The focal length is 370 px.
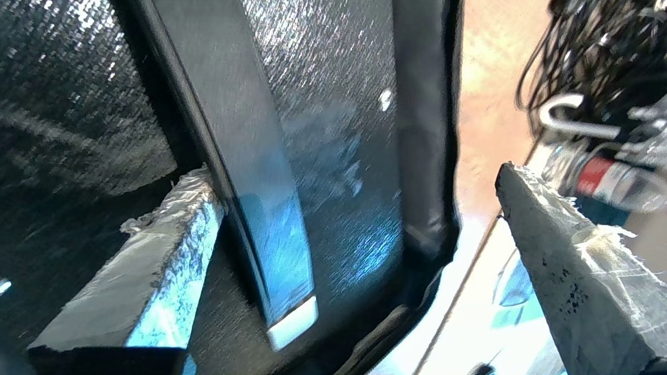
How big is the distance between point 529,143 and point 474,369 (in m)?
0.573

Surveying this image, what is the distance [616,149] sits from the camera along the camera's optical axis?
57.1cm

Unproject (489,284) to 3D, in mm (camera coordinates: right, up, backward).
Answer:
(314, -195, -728)

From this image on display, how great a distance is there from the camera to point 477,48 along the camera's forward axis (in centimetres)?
42.5

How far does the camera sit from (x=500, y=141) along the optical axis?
1.809 feet

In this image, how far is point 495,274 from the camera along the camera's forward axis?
729 millimetres

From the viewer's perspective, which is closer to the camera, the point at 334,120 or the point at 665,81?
the point at 334,120

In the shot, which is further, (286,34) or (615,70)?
(615,70)

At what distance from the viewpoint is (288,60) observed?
0.391 ft

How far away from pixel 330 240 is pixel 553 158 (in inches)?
26.03

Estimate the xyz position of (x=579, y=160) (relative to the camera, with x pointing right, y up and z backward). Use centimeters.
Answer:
(43.6, 4.8, -64.1)

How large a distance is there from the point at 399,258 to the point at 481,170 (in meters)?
0.375

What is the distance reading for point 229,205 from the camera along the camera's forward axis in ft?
0.381

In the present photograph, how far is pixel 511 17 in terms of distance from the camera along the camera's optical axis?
444mm

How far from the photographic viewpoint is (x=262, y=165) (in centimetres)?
11.7

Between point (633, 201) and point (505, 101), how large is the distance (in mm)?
294

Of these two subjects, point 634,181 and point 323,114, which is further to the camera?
point 634,181

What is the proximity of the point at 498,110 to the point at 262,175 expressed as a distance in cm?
48.1

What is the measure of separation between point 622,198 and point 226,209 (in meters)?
0.698

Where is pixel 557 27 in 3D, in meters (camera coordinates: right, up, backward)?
(0.317, 0.227, -0.516)

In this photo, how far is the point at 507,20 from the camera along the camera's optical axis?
0.440m
